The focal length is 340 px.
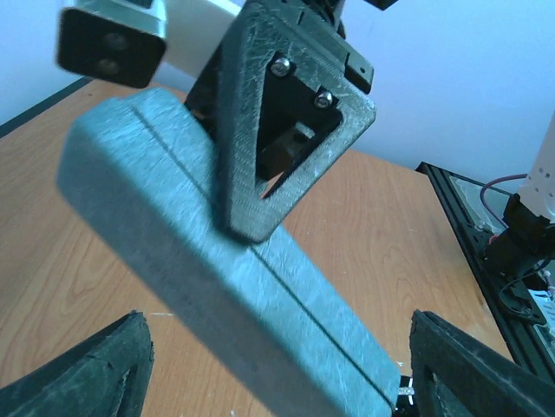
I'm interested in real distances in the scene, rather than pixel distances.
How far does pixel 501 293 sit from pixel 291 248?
0.501m

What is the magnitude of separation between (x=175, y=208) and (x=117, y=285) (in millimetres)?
272

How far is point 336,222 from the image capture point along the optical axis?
0.519 metres

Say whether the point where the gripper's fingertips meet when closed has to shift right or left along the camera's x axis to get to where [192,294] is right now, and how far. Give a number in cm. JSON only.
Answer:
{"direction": "left", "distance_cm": 2.9}

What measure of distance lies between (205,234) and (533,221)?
1.688 ft

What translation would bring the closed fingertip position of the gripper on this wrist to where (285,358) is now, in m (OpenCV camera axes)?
(0.002, 0.013, 0.015)

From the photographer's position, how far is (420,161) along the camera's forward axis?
0.790 metres

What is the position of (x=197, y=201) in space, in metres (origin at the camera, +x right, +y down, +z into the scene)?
(-0.025, -0.003, 0.109)

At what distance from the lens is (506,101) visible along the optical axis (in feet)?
2.271

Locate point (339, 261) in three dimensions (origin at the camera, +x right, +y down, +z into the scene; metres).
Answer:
(0.087, 0.070, 0.457)

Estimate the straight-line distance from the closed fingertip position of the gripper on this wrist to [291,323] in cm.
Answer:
1.8

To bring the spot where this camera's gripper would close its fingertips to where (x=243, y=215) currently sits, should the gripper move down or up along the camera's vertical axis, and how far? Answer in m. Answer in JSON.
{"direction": "up", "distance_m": 0.033}

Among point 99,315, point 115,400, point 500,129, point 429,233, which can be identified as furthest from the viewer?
point 500,129

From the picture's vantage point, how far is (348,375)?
118 mm

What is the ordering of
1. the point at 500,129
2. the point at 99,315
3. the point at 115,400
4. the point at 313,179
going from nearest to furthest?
the point at 115,400 < the point at 313,179 < the point at 99,315 < the point at 500,129

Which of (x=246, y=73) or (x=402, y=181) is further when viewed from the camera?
(x=402, y=181)

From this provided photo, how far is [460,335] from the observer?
7.5 centimetres

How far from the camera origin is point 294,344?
110 mm

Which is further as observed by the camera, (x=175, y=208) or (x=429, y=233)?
(x=429, y=233)

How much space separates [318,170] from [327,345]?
0.064 metres

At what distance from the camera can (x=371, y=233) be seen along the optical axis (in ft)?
1.730

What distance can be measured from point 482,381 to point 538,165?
47.6cm

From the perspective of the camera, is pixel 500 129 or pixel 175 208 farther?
pixel 500 129

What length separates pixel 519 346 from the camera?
439 millimetres

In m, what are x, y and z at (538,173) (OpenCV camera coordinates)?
(0.336, -0.046, 0.427)

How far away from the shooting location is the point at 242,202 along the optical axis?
0.365ft

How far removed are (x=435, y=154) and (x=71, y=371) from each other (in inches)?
33.00
